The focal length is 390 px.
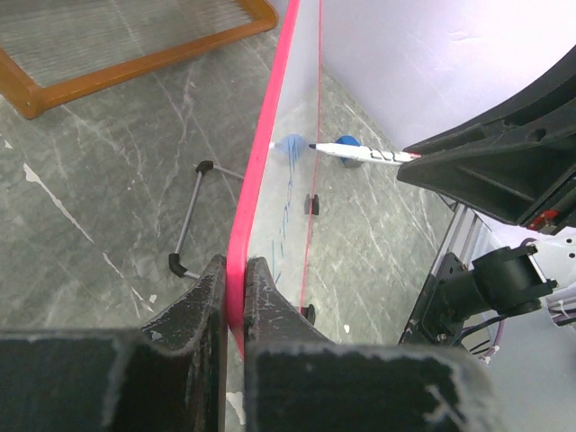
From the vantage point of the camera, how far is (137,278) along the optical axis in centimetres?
36.2

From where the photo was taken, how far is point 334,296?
501mm

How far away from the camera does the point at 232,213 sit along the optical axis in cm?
47.0

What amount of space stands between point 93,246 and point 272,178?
0.257 meters

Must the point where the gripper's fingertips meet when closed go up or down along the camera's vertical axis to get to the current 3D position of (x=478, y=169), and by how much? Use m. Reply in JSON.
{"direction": "up", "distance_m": 0.047}

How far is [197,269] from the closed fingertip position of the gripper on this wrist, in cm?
27.3

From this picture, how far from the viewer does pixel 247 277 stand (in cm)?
11.9

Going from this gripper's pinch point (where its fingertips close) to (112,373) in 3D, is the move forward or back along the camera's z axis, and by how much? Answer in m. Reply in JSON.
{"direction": "back", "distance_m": 0.117}

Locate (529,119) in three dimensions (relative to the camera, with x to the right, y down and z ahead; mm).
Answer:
(143, -57, 240)

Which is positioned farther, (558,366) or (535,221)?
(558,366)

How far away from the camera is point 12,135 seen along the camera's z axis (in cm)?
35.3

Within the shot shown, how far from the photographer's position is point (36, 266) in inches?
12.36

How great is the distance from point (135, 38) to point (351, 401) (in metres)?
0.587

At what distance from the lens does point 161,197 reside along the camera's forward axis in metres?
0.420

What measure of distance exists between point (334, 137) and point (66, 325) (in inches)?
20.07

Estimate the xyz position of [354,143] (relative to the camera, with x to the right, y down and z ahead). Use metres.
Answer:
(0.109, -0.122, 0.664)

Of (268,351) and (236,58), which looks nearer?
(268,351)

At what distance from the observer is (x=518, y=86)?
703 millimetres

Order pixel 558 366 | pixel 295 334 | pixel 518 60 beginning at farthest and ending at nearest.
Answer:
pixel 558 366 → pixel 518 60 → pixel 295 334

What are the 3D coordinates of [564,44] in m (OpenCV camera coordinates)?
(0.435, -0.271, 0.646)

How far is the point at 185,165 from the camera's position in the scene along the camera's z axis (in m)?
0.461

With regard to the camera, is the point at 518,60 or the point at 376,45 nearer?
the point at 518,60

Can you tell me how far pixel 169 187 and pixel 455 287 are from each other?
0.443 metres

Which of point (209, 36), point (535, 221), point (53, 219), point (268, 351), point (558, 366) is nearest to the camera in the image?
point (268, 351)

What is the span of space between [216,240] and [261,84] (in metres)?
0.314

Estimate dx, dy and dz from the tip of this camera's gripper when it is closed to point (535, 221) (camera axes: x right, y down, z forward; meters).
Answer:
(0.173, -0.015, 0.108)

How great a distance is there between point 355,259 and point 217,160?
23.7cm
